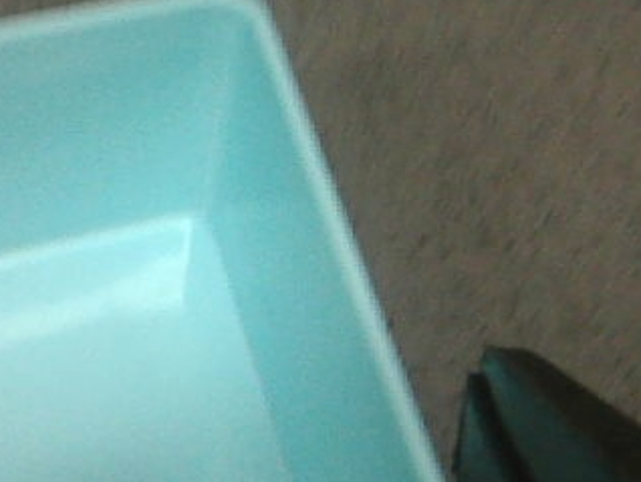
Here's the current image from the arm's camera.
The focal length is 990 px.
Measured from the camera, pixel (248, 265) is 32 centimetres away.
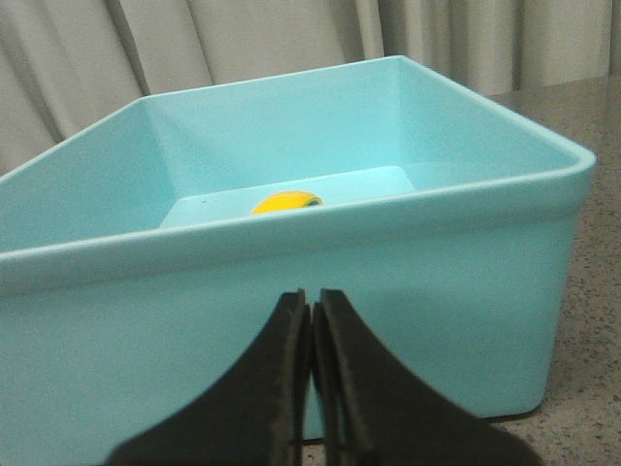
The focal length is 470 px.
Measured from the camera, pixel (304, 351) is 10 centimetres away.
